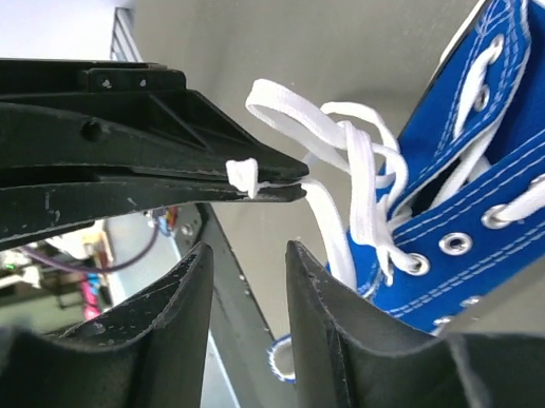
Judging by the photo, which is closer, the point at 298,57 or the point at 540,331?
the point at 540,331

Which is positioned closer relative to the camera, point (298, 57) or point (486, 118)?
point (486, 118)

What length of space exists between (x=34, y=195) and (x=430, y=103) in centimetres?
16.4

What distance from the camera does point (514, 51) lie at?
13.5 centimetres

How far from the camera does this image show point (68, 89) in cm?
17.3

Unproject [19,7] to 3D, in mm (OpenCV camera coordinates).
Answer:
(-368, -286, 577)

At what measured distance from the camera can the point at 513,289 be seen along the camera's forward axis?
190mm

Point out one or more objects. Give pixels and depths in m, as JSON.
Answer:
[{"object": "sneaker", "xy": [534, 148], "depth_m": 0.122}]

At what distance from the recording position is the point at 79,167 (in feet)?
0.50

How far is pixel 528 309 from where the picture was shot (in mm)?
186

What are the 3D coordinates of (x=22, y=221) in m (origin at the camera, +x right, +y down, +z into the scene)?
(-0.093, 0.007, 0.149)

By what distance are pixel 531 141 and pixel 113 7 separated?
2.220ft

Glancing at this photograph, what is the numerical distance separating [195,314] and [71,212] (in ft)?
0.28

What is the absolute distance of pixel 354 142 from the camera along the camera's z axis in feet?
0.49

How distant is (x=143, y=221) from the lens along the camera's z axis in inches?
25.92

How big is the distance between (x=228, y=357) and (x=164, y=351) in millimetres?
411

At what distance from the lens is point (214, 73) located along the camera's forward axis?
395mm

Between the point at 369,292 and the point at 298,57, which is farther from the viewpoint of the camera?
the point at 298,57
